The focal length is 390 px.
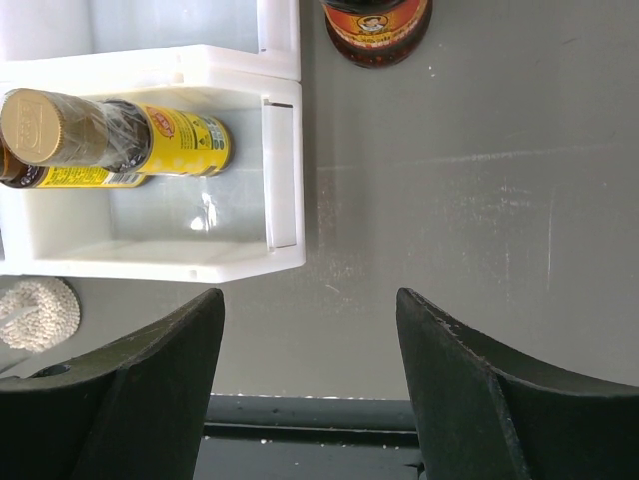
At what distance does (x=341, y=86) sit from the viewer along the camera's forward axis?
27.2 centimetres

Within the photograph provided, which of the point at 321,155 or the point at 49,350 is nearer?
the point at 321,155

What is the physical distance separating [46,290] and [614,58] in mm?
448

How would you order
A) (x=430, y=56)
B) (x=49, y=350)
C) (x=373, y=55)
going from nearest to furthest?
(x=373, y=55)
(x=430, y=56)
(x=49, y=350)

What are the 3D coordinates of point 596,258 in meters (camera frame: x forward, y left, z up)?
(0.258, -0.185, -0.010)

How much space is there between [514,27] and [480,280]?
0.166 meters

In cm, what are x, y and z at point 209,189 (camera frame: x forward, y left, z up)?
(30.2, 8.5, 4.1)

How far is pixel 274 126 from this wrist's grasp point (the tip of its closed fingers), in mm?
131

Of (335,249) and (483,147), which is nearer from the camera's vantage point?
(483,147)

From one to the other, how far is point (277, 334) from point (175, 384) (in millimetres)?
222

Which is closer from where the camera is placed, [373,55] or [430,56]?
[373,55]

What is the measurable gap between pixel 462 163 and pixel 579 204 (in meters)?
0.080

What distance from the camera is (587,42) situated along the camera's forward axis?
239 mm

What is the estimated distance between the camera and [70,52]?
0.858 ft

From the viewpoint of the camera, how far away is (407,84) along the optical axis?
26.3 centimetres

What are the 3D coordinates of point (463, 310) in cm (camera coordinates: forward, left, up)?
(28.2, -10.4, -4.9)

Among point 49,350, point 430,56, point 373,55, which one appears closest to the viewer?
point 373,55

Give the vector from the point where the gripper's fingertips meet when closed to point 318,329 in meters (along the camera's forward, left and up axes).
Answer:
(0.158, -0.003, -0.047)

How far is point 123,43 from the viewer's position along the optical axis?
0.295 metres

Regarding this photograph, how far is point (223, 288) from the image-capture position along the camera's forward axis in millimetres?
317

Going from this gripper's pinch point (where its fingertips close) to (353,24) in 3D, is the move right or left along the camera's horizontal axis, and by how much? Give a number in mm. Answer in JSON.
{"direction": "right", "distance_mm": 21}

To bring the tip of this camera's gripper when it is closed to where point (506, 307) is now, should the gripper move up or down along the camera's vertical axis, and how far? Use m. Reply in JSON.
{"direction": "down", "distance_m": 0.025}

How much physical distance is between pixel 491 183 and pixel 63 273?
0.948 ft

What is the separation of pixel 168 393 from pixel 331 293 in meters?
0.213

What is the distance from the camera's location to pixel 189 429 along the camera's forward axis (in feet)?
0.351

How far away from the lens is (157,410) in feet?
0.280

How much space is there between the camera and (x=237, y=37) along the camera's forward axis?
0.909ft
